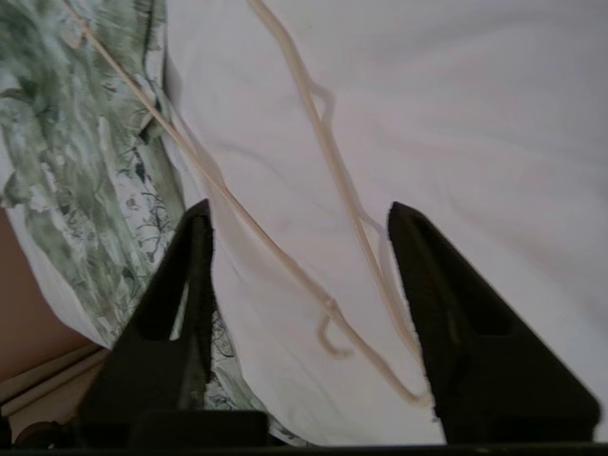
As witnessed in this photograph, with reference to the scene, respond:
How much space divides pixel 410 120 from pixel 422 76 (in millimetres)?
17

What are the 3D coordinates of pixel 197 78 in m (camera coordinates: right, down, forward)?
(-0.065, -0.090, 0.236)

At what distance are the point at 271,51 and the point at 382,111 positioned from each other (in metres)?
0.063

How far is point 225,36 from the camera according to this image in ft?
0.681

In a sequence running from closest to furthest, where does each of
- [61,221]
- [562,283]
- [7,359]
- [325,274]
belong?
1. [562,283]
2. [325,274]
3. [61,221]
4. [7,359]

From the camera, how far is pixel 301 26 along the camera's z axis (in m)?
0.177

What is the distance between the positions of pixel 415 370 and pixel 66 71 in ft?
1.332

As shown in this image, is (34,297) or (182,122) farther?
(34,297)

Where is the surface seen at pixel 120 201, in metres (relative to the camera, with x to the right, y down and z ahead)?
(-0.178, -0.026, 0.376)

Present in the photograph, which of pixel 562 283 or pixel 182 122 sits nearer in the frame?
pixel 562 283

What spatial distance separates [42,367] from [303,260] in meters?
1.675

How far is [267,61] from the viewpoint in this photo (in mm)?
196

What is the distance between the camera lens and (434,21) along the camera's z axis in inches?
5.93

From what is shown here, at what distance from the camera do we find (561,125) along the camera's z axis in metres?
0.142

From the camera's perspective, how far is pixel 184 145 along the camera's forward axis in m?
0.261

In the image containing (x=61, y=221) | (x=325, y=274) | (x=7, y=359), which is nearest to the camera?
(x=325, y=274)

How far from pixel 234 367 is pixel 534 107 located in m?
0.286

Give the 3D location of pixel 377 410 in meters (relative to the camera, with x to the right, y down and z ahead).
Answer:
(0.041, 0.102, 0.230)

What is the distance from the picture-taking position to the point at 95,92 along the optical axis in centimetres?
33.7

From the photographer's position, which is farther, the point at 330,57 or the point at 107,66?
the point at 107,66

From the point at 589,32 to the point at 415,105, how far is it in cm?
5.7

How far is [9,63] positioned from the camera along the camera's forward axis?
421mm

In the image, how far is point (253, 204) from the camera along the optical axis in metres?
0.242
